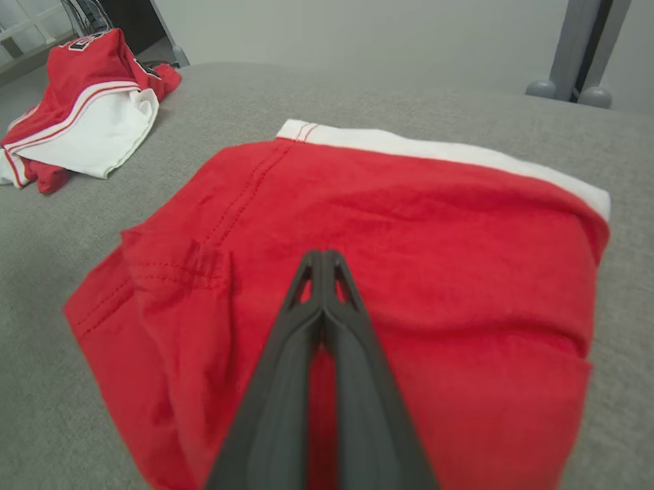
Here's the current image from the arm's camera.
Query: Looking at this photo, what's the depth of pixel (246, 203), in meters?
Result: 0.139 m
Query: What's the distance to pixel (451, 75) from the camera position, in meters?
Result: 0.550 m
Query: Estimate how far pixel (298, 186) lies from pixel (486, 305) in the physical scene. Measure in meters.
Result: 0.084 m
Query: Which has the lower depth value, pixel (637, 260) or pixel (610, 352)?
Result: pixel (610, 352)
